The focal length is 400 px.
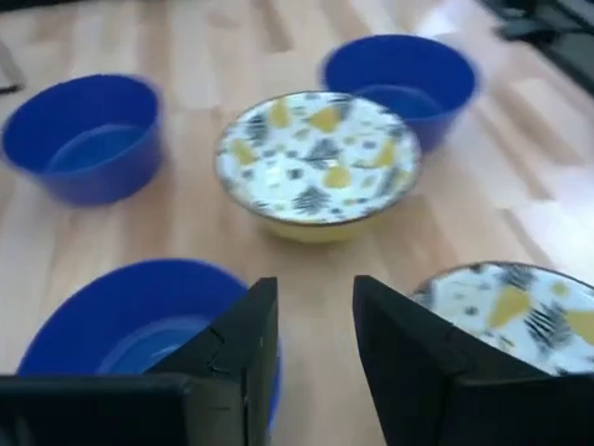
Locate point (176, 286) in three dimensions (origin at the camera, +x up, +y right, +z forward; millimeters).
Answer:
(-35, -67, 220)

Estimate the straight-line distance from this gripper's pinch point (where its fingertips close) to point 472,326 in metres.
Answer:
0.13

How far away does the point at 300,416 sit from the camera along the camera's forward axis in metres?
0.21

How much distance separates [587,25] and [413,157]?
0.35 meters

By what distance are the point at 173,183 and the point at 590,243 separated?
0.30 meters

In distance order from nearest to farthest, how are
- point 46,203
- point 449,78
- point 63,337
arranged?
point 63,337
point 46,203
point 449,78

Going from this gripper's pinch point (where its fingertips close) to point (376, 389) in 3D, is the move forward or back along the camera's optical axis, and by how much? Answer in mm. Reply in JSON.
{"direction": "back", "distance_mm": 20}

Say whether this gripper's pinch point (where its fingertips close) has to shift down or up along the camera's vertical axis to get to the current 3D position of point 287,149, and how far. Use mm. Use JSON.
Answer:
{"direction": "up", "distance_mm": 75}

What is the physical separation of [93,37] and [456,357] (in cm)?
55.2

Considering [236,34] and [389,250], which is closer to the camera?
[389,250]

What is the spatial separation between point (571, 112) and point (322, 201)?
0.24m

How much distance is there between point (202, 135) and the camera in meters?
0.35

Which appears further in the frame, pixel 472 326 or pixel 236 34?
pixel 236 34

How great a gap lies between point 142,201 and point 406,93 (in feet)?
0.82

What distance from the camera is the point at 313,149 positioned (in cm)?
30.1

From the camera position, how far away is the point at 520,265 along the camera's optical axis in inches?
7.53

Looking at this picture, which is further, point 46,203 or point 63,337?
point 46,203

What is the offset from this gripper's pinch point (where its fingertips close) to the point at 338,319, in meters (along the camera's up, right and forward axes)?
(-0.037, 0.018, 0.131)

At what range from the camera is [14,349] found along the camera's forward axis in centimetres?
23.1

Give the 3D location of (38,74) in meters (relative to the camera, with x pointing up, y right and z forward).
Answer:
(0.162, -0.283, 0.427)

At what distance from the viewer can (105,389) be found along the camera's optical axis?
34 millimetres

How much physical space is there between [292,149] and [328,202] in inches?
1.95

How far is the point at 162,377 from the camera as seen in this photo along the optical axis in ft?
0.12

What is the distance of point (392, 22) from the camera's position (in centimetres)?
46.9

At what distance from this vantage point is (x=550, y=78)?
38.9cm

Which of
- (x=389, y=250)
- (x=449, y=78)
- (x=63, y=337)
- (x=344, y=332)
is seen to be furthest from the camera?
(x=449, y=78)

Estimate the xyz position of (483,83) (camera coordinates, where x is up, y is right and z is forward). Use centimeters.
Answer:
(13.3, 17.7, 38.7)
